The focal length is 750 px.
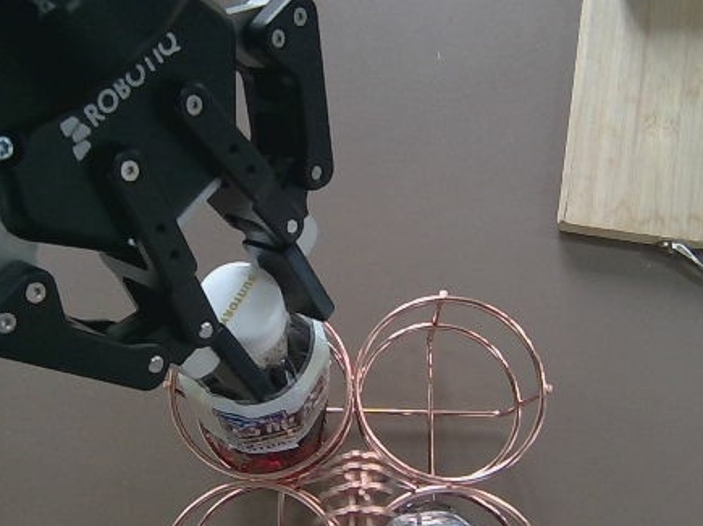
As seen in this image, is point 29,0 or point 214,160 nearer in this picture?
point 29,0

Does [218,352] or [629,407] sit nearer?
[218,352]

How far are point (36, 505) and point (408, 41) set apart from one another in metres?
0.392

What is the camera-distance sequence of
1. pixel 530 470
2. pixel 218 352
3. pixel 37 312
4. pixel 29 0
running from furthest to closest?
pixel 530 470, pixel 218 352, pixel 37 312, pixel 29 0

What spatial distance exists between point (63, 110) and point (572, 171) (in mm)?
382

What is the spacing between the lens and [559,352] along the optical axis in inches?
18.48

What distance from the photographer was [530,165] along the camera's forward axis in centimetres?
50.1

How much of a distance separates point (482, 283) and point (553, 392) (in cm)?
7.9

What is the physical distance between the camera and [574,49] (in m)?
0.522

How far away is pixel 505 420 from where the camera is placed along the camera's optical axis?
0.459m

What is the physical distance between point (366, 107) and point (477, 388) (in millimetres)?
200

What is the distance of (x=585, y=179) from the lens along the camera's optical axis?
0.488 meters

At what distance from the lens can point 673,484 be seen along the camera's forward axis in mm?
448

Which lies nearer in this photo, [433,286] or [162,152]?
[162,152]

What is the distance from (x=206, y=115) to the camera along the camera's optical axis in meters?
0.191

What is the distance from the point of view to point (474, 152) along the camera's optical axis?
0.505 metres

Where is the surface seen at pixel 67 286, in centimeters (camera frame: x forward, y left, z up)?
(48.8, 18.9, -1.5)

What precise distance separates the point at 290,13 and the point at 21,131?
85mm

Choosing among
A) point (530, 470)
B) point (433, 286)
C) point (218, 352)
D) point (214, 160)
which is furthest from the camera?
point (433, 286)

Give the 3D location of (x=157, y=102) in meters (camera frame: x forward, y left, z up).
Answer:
(0.183, 0.047, 0.039)

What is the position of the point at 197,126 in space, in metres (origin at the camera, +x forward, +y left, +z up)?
(0.191, 0.039, 0.035)

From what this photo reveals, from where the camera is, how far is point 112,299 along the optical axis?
0.485m

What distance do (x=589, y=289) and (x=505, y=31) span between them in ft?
0.606
